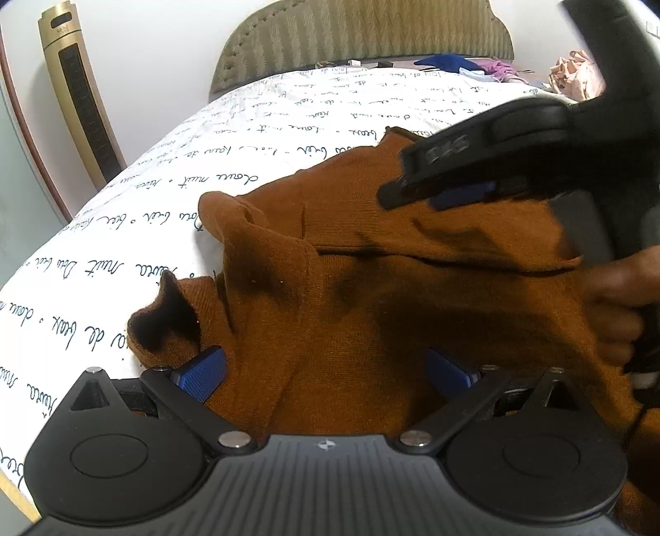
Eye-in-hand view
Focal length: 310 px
how far away is the headboard at (x=363, y=37) from the smooth white cotton-like bedsheet at (x=264, y=136)
Use mm. Roughly is fine. Reply in plain English.
A string stretched from the smooth white cotton-like bedsheet at (x=264, y=136) to the headboard at (x=363, y=37) would measure 1171 mm.
Please report the distance between the lens and the smooth white cotton-like bedsheet at (x=264, y=136). Use mm. Roughly is fine. Reply in plain English.
The camera is separated from the smooth white cotton-like bedsheet at (x=264, y=136) by 384 mm.
Which has the lower depth value, the point at (x=480, y=423) or the headboard at (x=363, y=37)? Reply in plain English.
In the comparison between the point at (x=480, y=423) and the headboard at (x=363, y=37), the closer to the camera is the point at (x=480, y=423).
camera-to-point at (x=69, y=243) minus camera-to-point at (x=508, y=335) (mm)? Roughly is fine. Reply in plain English.
With the point at (x=508, y=335) set to zero depth, the point at (x=69, y=243) sits at 92 mm.
How far is the point at (x=69, y=243) to the point at (x=167, y=209) (mm)? Roughly is fine. Reply in plain English.
The 3D distance between the point at (x=69, y=243) and the point at (x=167, y=209) comes to 132 mm.
